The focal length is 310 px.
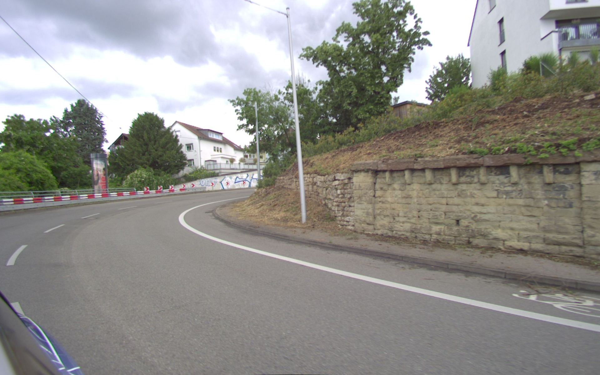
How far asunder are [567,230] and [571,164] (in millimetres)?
1322

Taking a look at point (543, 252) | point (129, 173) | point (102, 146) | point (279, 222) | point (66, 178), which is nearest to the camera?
point (543, 252)

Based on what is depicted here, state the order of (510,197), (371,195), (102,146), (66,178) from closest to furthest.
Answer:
(510,197) < (371,195) < (66,178) < (102,146)

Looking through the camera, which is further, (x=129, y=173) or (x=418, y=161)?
(x=129, y=173)

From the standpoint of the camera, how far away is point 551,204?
6.63 meters

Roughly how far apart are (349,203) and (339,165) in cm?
223

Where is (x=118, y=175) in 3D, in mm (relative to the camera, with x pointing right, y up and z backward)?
(-26207, 1523, -46323)

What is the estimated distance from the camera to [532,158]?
6.67 metres

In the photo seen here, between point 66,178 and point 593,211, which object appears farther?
point 66,178

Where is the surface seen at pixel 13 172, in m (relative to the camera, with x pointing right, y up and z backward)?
(-23.66, 1.10, -26.18)

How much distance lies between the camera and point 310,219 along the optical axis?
1225cm

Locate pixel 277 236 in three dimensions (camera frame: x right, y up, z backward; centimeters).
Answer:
(-60, -165, -1055)

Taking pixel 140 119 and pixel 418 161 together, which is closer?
pixel 418 161

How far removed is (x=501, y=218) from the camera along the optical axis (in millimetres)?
7149

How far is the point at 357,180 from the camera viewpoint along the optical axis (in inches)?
394

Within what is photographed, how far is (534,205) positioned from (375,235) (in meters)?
3.98

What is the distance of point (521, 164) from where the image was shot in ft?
22.6

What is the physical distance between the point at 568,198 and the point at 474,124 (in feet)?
12.9

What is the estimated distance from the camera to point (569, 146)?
6278 millimetres

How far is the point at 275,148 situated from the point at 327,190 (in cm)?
1834

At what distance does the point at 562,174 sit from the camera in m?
6.52

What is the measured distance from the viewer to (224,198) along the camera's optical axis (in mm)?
37101

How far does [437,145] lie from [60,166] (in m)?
57.6
